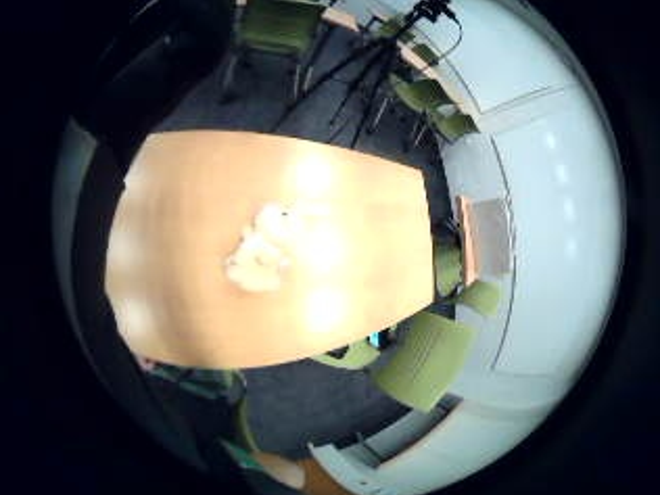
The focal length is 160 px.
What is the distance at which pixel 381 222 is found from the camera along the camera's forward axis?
0.373 metres

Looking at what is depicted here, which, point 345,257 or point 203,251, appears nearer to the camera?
point 203,251

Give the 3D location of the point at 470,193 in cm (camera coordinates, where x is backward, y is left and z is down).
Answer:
(-158.2, -192.3, -72.0)

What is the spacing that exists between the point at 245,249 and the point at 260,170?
0.491 ft

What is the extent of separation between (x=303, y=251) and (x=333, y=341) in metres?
0.204

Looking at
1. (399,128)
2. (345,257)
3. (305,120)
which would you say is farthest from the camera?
(399,128)

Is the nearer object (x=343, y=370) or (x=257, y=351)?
(x=257, y=351)

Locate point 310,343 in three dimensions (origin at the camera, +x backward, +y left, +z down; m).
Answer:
(-0.291, 0.041, 0.196)

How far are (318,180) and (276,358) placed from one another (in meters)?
0.364

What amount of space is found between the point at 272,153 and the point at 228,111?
44.11 inches

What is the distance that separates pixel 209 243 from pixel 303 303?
7.76 inches

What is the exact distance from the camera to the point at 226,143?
0.224m

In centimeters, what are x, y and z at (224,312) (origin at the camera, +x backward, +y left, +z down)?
(-22.9, 18.0, 11.3)

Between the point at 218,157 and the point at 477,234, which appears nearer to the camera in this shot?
the point at 218,157

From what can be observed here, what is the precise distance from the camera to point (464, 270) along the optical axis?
63.8 cm

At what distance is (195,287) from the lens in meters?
0.208

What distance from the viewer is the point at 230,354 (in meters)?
0.226

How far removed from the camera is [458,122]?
1101 mm

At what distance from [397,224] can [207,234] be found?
1.397ft

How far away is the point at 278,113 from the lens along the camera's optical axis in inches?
36.08

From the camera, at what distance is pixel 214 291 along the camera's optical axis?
22.2cm

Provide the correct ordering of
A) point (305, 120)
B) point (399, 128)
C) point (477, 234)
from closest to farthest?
1. point (477, 234)
2. point (305, 120)
3. point (399, 128)

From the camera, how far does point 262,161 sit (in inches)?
10.02
